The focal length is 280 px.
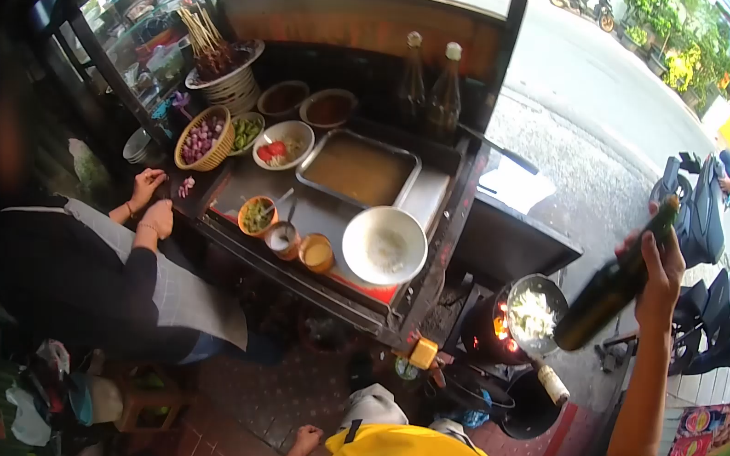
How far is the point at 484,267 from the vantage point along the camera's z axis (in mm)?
1295

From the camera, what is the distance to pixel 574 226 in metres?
1.52

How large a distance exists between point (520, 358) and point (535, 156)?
1589 mm

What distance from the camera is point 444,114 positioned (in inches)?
20.82

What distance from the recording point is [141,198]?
578mm

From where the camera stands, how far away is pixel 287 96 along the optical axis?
70.3 centimetres

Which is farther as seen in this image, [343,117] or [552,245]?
[552,245]

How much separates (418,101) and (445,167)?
0.545 ft

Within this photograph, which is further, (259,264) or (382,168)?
(382,168)

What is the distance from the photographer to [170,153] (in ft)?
2.28

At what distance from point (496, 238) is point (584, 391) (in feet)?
3.50

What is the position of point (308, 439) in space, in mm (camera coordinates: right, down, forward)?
(-135, 480, 504)

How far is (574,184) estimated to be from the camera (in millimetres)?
1613

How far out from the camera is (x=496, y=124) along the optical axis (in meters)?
1.86

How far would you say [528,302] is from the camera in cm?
70.4

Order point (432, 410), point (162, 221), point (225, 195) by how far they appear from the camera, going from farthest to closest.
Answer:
point (432, 410) > point (225, 195) > point (162, 221)

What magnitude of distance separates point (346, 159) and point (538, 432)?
4.127ft

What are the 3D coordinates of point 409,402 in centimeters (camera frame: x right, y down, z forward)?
(18.6, 73.6, 101.9)

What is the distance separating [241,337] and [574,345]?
84.4cm

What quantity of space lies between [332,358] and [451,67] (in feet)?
3.82

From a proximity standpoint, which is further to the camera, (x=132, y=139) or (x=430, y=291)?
(x=132, y=139)

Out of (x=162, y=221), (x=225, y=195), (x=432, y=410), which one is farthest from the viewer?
(x=432, y=410)

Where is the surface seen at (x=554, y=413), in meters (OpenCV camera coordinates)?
(0.751, 0.726, 0.748)
